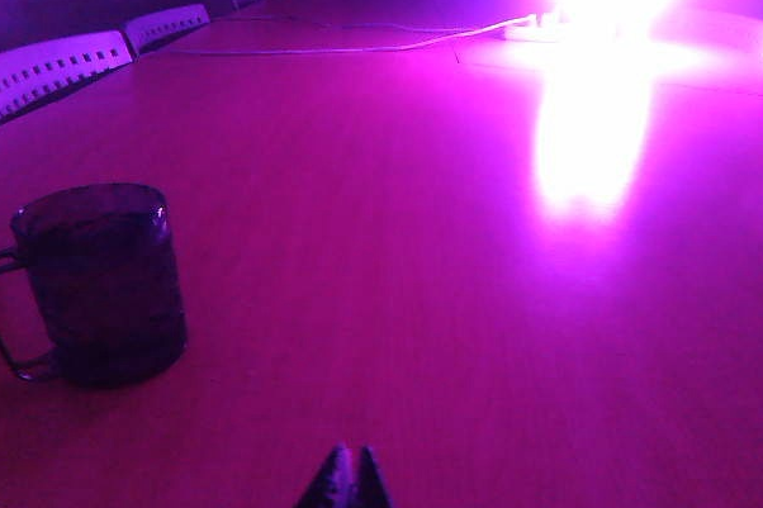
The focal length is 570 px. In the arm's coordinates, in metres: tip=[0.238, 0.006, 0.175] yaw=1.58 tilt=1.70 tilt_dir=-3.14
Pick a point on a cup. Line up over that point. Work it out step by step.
Cup: pixel (93, 248)
Going straight down, the gripper lands: below the picture
Error right in the picture ≈ -0.154 m
Error up in the picture ≈ 0.191 m
Picture right, in the arm's axes = (cos(yaw), sin(yaw)) = (cos(1.58), sin(1.58)) = (-0.009, 1.000)
Picture up, in the arm's axes = (-sin(yaw), cos(yaw)) = (-1.000, -0.009)
Move = error right * picture right + error up * picture up = -0.154 * (-0.009, 1.000) + 0.191 * (-1.000, -0.009) = (-0.190, -0.156) m
Goal = tip + move = (0.238, 0.006) + (-0.190, -0.156) = (0.048, -0.150) m
Distance to move = sqrt((-0.190)^2 + (-0.156)^2) = 0.246 m
Lined up before moving (within 0.02 m)? 0.246 >= 0.02, so no
